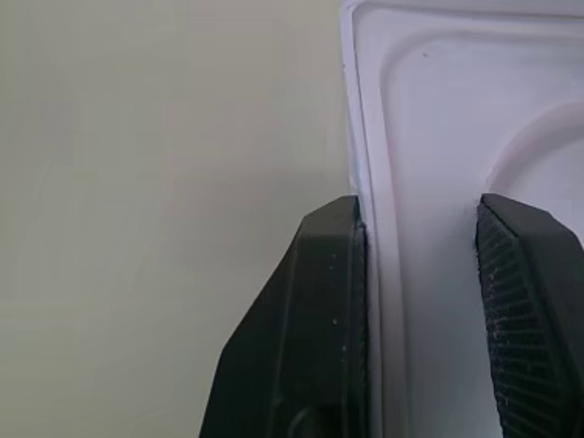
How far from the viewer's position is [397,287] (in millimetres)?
93

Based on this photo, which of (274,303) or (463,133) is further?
(463,133)

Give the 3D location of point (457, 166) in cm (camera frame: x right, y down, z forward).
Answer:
(2.8, -0.9, 10.1)

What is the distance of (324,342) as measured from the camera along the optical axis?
6.5cm

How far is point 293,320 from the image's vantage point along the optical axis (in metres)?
0.068

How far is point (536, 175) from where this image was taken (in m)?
0.103

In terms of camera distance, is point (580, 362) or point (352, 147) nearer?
point (580, 362)

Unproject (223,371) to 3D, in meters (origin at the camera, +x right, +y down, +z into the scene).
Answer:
(-0.007, 0.016, 0.066)

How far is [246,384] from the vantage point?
64 mm

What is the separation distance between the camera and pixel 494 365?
2.98 inches

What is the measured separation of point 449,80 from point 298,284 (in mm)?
53

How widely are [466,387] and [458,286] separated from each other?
0.050ft

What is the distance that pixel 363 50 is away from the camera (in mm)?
107

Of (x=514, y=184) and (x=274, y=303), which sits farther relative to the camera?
(x=514, y=184)

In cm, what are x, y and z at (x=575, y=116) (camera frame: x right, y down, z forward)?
(5.1, -1.8, 10.5)

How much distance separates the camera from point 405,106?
10.3cm

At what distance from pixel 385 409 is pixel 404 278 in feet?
0.064

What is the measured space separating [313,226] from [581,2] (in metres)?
0.071

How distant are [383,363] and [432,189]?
29 mm

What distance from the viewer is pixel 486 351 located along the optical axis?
9.0 cm
